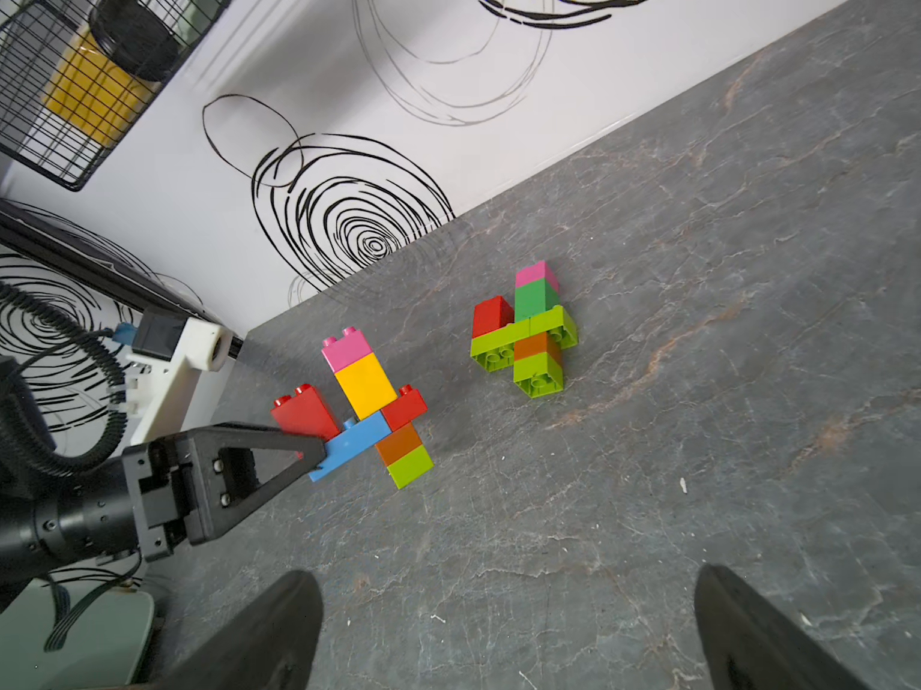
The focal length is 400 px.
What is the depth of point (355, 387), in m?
0.30
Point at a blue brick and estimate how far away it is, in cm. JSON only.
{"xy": [364, 433], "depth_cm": 29.8}
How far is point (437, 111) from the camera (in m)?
0.47
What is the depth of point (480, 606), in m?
0.30
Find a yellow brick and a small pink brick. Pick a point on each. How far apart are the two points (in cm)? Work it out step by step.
Yellow brick: pixel (364, 381), depth ≈ 30.4 cm
Small pink brick: pixel (344, 351), depth ≈ 30.6 cm
Difference across the image ≈ 2.6 cm
Depth difference = 30.6 - 30.4 = 0.2 cm
Total distance = √(difference across the image² + depth difference²) = √(2.6² + 0.2²) = 2.6 cm
